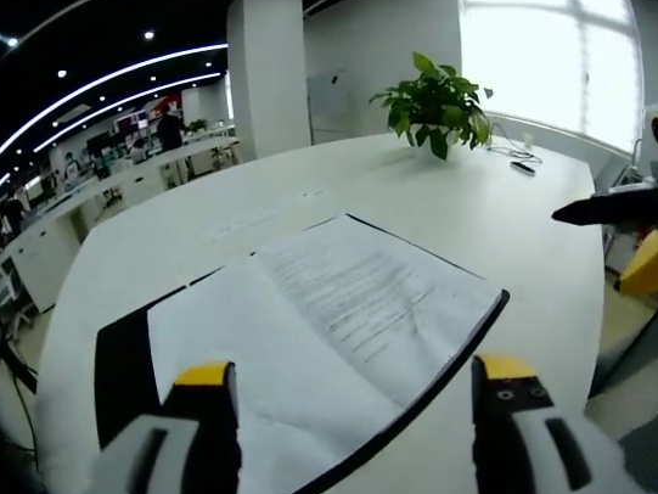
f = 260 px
Question: Where along the depth axis is point (341,224), counting from the camera? Roughly is fine.
Answer: Maybe 42 centimeters.

Question: Looking at this photo, what's the depth of point (313,38)? Roughly is fine.
Answer: Point (313,38) sits about 294 centimeters away.

Question: I'd like the distance from the camera to point (431,344). Roughly is fine.
Answer: It's roughly 21 centimeters from the lens.

Question: Depth comparison between point (544,236) and point (538,90): which is farther?
Answer: That would be point (538,90).

Question: Quick one: depth of point (208,49)? Roughly is fine.
Answer: Somewhere near 338 centimeters.

Question: How far is point (282,228) to point (313,38)? Roughly is fine.
Answer: Around 400 centimeters, point to point.

